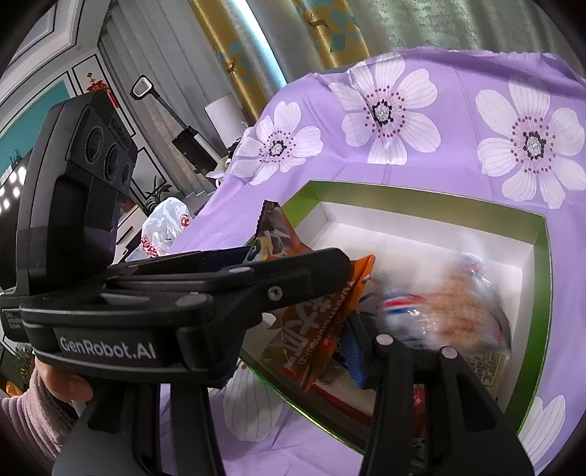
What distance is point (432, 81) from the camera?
0.266 metres

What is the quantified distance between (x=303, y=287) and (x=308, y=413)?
0.078 m

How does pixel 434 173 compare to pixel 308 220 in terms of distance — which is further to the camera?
pixel 434 173

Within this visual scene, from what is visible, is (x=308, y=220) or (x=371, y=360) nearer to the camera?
(x=371, y=360)

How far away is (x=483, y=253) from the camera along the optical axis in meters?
0.166

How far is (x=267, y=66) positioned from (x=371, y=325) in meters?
1.068

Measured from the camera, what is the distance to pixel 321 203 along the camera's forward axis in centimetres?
29.5

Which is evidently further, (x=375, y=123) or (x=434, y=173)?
(x=375, y=123)

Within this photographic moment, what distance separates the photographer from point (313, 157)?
1.641 ft

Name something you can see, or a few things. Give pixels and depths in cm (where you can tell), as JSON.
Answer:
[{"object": "clear biscuit packet", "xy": [451, 308]}, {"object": "box", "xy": [421, 195], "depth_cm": 18.2}, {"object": "pink sleeve", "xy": [22, 421]}, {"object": "white plastic bag", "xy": [165, 231], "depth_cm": 73.4}]

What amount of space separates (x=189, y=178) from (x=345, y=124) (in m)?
1.923

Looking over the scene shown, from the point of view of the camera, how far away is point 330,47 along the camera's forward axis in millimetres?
596

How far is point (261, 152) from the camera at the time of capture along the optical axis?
57.1cm

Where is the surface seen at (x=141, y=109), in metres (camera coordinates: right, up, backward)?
(-1.422, 1.210, -1.477)

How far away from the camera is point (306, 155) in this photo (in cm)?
51.5

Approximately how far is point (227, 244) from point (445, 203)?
0.324 metres

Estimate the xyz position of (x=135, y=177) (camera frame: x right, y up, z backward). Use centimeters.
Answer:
(-163.1, 63.3, -183.2)

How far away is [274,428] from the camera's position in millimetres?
143
